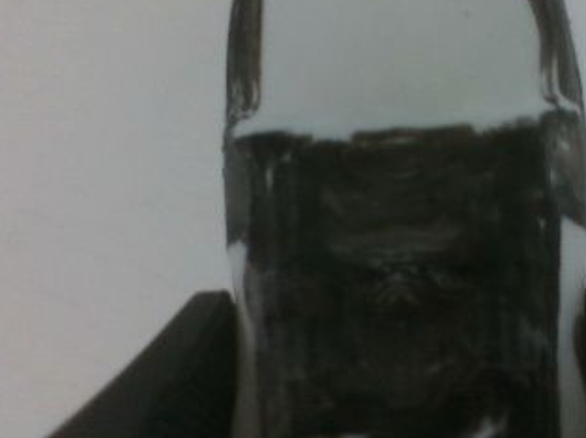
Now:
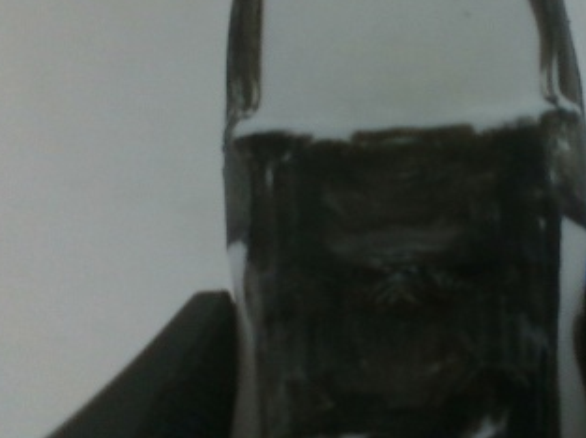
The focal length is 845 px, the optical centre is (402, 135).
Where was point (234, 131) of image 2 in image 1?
on the gripper
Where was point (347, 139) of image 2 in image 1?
moved
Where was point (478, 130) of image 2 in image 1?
moved
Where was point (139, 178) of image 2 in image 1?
out of view
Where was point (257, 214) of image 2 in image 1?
on the gripper
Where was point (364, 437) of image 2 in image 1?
on the gripper
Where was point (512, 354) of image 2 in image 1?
on the gripper
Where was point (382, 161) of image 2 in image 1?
moved
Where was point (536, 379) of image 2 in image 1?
on the gripper
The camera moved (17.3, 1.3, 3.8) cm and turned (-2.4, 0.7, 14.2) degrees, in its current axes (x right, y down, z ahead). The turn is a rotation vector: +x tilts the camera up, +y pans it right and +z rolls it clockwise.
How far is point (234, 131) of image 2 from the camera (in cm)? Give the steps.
Match in image 1: it moves with the camera, so can't triangulate
Estimated depth ≈ 9.4 cm
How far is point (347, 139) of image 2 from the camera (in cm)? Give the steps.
Match in image 1: it moved, so can't triangulate
Estimated depth ≈ 9.1 cm
